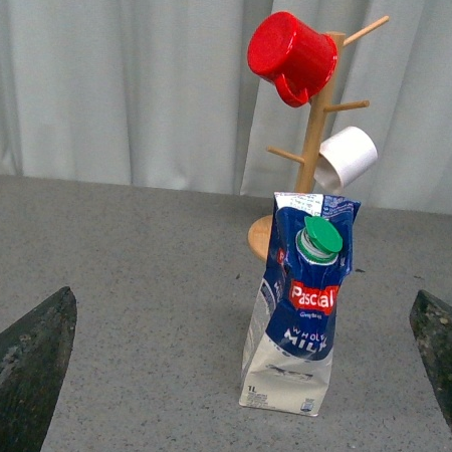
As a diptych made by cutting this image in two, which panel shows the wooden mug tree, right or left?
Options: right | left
right

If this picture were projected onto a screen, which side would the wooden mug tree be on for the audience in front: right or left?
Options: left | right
right

